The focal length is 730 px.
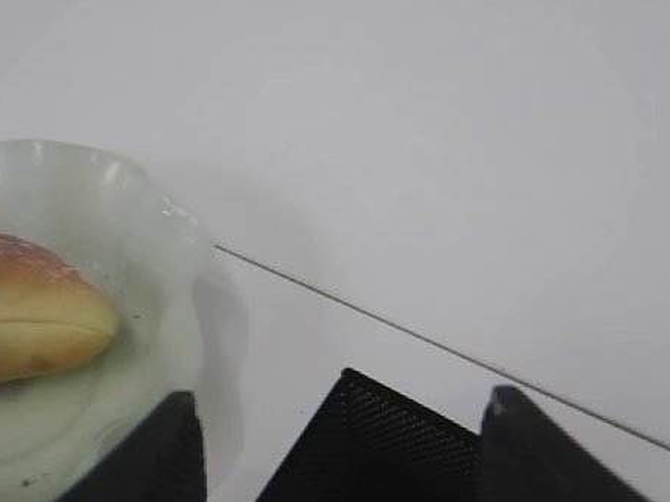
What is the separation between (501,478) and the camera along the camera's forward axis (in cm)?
10.4

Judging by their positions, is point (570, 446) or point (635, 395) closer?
point (570, 446)

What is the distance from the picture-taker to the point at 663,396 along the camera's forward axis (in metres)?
0.32

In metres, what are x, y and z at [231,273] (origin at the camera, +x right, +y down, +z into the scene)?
(-0.055, 0.012, 0.386)

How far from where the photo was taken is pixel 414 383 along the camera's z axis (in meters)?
0.34

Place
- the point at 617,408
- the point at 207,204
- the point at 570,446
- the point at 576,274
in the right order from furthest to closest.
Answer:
the point at 207,204
the point at 576,274
the point at 617,408
the point at 570,446

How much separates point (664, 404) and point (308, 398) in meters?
0.16

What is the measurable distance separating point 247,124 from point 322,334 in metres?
0.16

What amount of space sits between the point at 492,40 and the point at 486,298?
8.28 inches

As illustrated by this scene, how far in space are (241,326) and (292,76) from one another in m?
0.19

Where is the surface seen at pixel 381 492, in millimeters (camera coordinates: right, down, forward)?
(17, 85, 258)

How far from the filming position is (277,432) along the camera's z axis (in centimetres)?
32.8

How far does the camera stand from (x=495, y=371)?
339mm

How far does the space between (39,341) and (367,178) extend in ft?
0.65

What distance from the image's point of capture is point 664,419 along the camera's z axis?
1.042ft

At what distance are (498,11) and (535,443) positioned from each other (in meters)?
0.47

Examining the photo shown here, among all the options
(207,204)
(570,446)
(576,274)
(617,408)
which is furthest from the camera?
(207,204)

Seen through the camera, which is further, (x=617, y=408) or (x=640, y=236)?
(x=640, y=236)

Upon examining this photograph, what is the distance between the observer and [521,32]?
0.49 metres

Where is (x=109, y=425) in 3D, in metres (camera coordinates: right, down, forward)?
(-0.101, 0.078, 0.329)

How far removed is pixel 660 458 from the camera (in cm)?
30.7

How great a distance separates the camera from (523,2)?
1.689 feet

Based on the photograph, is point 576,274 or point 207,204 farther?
point 207,204
